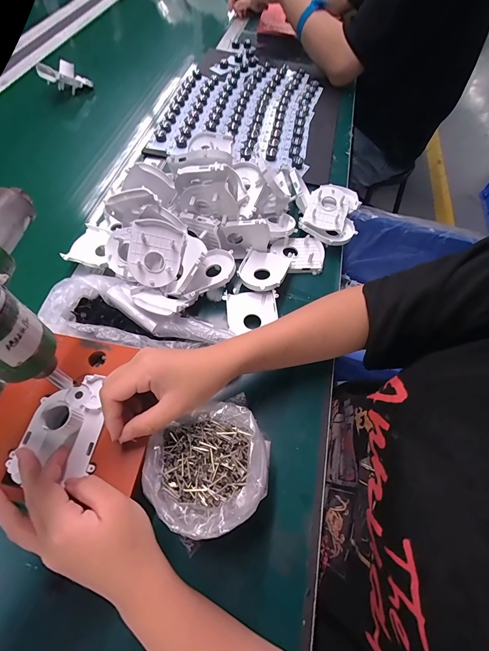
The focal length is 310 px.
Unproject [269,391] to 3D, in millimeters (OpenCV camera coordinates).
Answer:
(30, 82, 377)

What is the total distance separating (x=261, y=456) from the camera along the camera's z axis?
10.35 inches

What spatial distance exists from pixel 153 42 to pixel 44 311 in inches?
59.49

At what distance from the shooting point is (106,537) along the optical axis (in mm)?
223

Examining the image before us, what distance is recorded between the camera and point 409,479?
213 mm

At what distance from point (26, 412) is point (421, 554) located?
1.096 feet

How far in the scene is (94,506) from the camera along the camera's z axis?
9.19 inches

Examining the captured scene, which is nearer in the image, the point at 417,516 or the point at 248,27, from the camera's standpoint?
the point at 417,516

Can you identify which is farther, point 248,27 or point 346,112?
point 248,27

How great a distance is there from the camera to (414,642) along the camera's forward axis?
0.176 meters

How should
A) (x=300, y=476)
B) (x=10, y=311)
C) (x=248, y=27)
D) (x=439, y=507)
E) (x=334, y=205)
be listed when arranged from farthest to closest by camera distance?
(x=248, y=27) → (x=334, y=205) → (x=300, y=476) → (x=439, y=507) → (x=10, y=311)

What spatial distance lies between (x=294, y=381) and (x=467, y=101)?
2218 mm

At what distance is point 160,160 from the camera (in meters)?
0.583

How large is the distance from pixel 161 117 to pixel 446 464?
2.337 ft

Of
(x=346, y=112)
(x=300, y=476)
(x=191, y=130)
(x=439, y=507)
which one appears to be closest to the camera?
(x=439, y=507)

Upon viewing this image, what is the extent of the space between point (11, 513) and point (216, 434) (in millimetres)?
171

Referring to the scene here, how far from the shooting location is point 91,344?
1.057 feet

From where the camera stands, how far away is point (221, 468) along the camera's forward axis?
0.879 feet

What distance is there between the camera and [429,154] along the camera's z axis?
1546mm

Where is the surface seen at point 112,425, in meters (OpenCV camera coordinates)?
(-0.108, 0.082, 0.251)

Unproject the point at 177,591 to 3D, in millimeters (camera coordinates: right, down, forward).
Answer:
(-51, 204, 235)

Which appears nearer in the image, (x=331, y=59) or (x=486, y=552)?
(x=486, y=552)

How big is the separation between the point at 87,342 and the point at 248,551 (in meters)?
0.267
